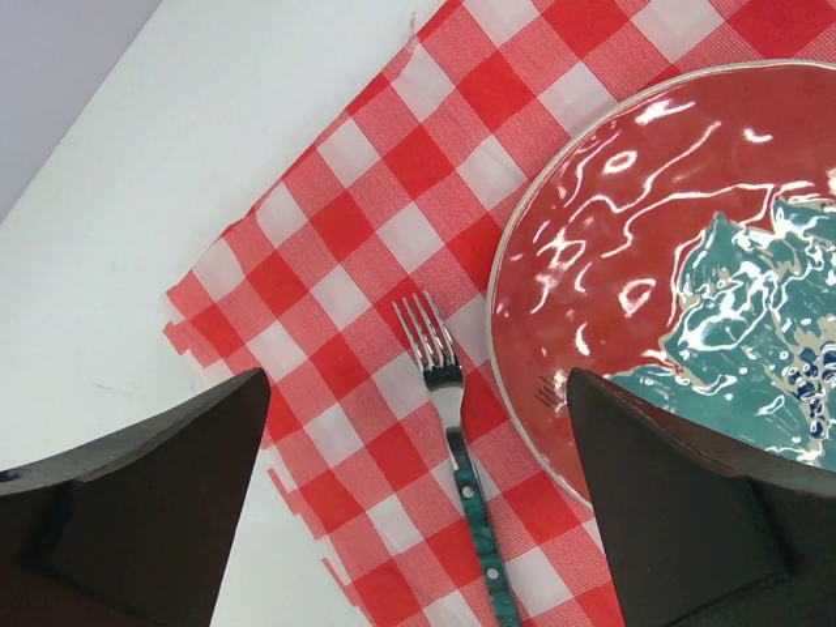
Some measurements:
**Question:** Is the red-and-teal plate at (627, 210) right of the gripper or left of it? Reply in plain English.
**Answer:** Hmm, right.

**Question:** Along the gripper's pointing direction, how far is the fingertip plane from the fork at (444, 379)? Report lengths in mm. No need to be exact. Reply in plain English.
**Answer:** That'd be 75 millimeters.

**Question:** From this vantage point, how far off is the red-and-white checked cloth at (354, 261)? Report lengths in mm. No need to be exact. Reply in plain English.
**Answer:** About 302 millimeters.

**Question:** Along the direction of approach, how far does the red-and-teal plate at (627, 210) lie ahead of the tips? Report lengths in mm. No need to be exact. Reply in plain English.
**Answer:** About 115 millimeters, forward only.

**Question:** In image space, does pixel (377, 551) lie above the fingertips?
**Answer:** No.

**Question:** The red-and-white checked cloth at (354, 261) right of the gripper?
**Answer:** no

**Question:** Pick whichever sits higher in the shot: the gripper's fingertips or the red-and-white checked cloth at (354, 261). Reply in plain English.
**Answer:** In the shot, the red-and-white checked cloth at (354, 261) appears higher than the gripper's fingertips.

